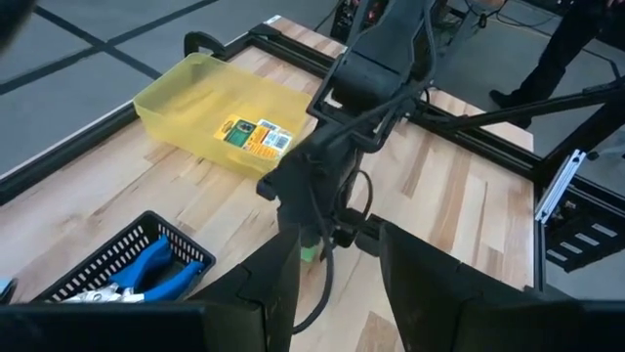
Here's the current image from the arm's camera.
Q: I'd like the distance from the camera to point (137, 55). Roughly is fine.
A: Its depth is about 2.0 metres.
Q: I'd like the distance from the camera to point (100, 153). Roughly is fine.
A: Its depth is about 0.5 metres.
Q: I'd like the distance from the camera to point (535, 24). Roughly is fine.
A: Its depth is about 3.4 metres.
